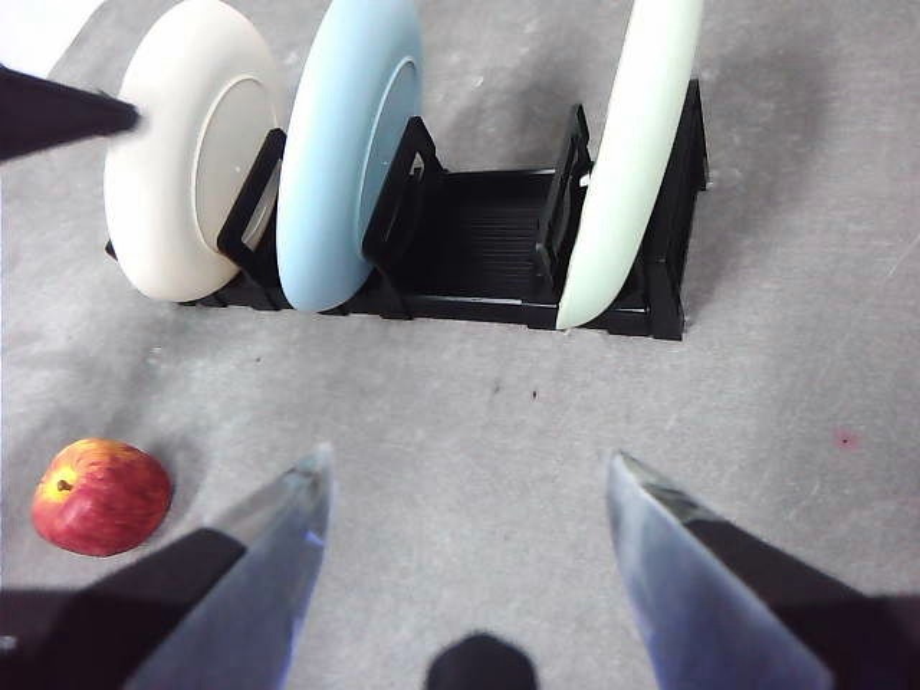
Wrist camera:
The left/right displacement of the rack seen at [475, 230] relative to the tool tip is 0.003 m to the right.
The side of the gripper that the yellow plate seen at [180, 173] is on is the left.
The sideways correction needed to align the end effector with the apple is 0.225 m to the left.
The range from the camera to the apple is 0.395 m.
In camera coordinates, the yellow plate has a depth of 0.384 m.
Projected onto the approach axis, the distance from the fingertips to the rack comes to 0.337 m.
